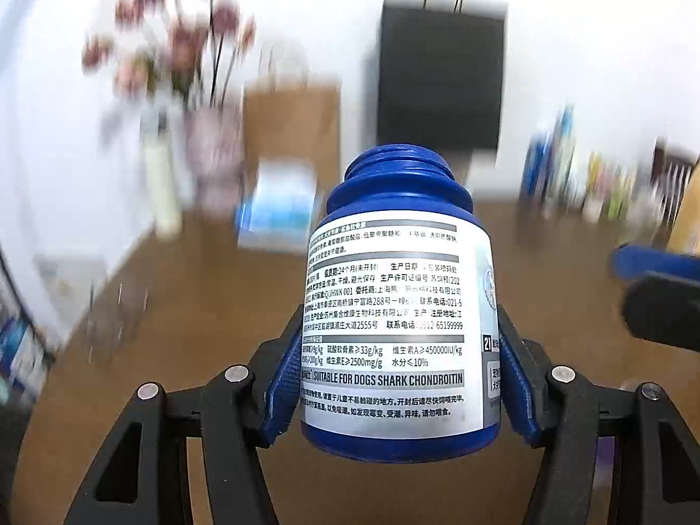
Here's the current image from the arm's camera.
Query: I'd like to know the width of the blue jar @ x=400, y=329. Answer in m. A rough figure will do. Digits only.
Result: 0.06
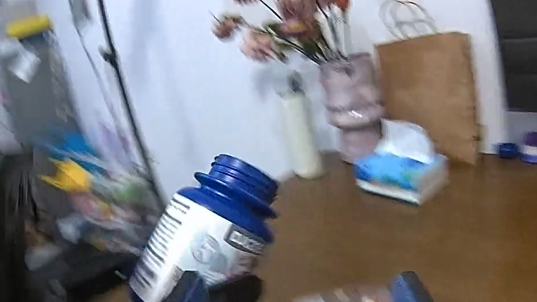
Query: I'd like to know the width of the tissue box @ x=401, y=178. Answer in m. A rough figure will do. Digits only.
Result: 0.07
